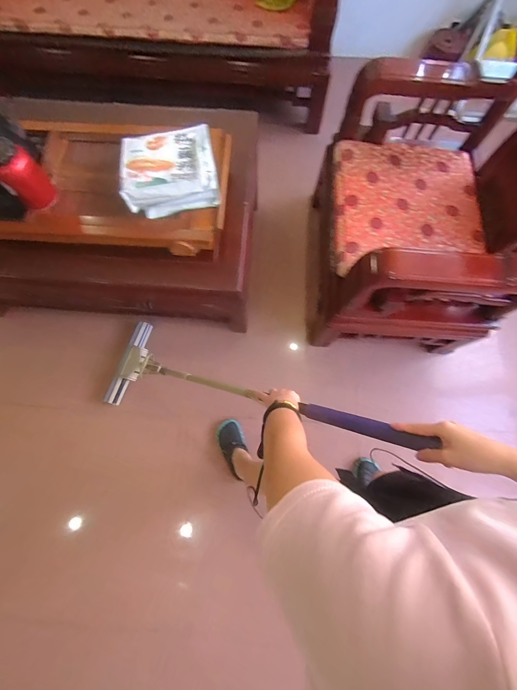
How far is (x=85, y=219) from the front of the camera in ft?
2.948

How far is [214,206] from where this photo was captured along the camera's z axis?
2.973 feet

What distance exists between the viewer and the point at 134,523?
1388mm

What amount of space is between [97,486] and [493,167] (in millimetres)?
2076

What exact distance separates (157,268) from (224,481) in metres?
0.932

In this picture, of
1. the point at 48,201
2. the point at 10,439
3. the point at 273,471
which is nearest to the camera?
the point at 273,471

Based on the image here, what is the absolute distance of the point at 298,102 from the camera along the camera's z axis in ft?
5.001

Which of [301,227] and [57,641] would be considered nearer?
[57,641]

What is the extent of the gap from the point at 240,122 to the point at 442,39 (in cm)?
148.4

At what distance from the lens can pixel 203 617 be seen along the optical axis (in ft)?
3.706

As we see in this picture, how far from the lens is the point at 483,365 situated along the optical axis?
7.181ft

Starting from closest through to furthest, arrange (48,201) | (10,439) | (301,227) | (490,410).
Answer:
1. (48,201)
2. (10,439)
3. (301,227)
4. (490,410)

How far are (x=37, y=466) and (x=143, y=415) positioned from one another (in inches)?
19.68

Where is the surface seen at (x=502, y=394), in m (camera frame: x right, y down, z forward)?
(1.793, 0.363, 2.122)

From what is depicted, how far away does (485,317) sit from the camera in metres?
1.018

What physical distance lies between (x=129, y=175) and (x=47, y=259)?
0.411 meters

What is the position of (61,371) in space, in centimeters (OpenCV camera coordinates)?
(-93.7, 12.5, 137.5)

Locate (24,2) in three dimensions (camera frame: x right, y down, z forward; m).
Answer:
(-1.042, -1.525, 1.287)

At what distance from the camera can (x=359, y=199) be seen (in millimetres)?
1083

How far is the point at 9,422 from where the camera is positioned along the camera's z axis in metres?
1.242

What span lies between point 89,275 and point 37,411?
2.516 feet

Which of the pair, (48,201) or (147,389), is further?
(147,389)

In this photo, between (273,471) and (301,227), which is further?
(301,227)
